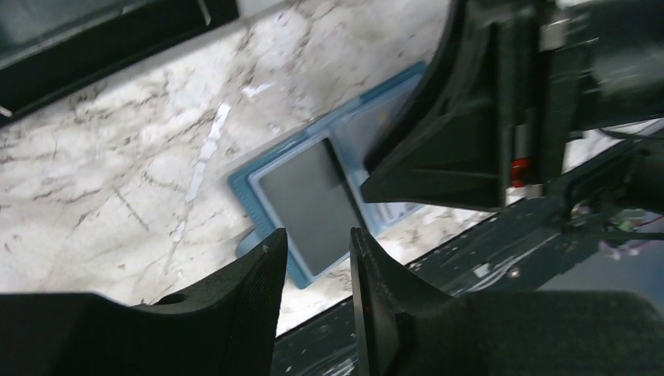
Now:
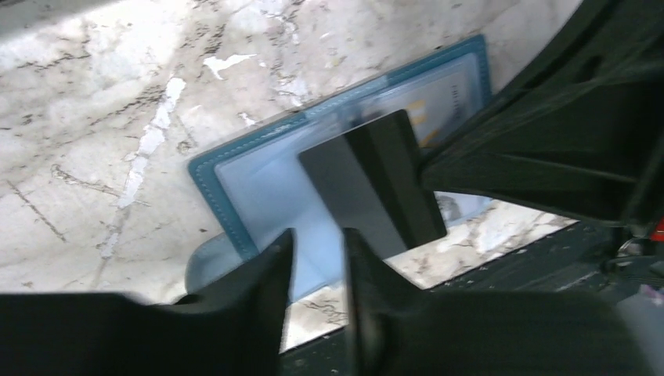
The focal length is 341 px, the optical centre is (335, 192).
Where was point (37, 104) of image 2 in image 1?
[134, 129]
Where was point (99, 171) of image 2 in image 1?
[172, 175]
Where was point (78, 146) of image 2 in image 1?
[159, 157]
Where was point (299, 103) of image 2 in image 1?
[309, 113]
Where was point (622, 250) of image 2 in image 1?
[574, 212]
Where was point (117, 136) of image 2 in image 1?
[185, 148]
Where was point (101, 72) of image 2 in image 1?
[175, 104]
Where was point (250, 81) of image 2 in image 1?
[274, 101]
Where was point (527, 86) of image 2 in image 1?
moved
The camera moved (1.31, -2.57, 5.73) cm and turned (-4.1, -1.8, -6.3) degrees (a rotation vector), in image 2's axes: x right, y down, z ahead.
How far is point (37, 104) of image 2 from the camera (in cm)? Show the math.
In image 1: (134, 129)
Lens distortion: small
Corrected for the turn = (134, 129) rotated by (4.1, 1.8, 6.3) degrees = (154, 83)
Disparity in x = 154 - 37 = 117 px
Pixels from centre = 154 - 335 = -181 px
Depth = (focal length * move right - pixels from centre * move ahead) / disparity = (341 * 1.31 - (-181) * 5.73) / 117 = (446.71 - (-1037.13)) / 117 = 1483.84 / 117 = 12.7 cm
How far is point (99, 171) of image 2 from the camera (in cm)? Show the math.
In image 1: (172, 175)
Lens distortion: small
Corrected for the turn = (172, 175) rotated by (4.1, 1.8, 6.3) degrees = (188, 134)
Disparity in x = 188 - 99 = 89 px
Pixels from centre = 188 - 335 = -147 px
Depth = (focal length * move right - pixels from centre * move ahead) / disparity = (341 * 1.31 - (-147) * 5.73) / 89 = (446.71 - (-842.31)) / 89 = 1289.02 / 89 = 14.5 cm
